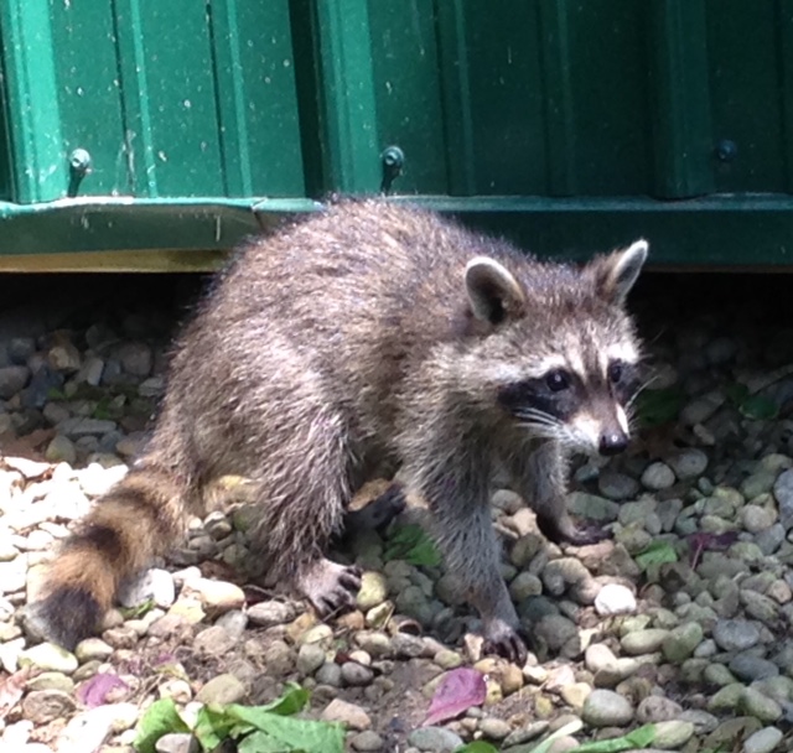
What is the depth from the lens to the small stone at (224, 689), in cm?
366.8
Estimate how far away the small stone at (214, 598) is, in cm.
417.6
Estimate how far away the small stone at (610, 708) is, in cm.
344.3
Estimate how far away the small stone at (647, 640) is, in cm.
373.0
